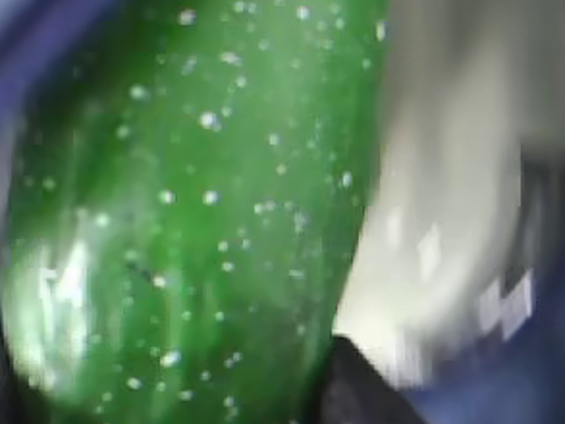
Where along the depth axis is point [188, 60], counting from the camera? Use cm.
Estimated at 8.8 centimeters.

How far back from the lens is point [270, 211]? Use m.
0.092 meters from the camera.

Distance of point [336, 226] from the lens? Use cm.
9.7 centimeters.

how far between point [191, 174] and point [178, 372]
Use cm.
About 1.9 centimeters, straight-line.

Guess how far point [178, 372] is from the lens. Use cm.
9.2 centimeters.

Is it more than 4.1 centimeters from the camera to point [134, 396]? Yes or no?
yes

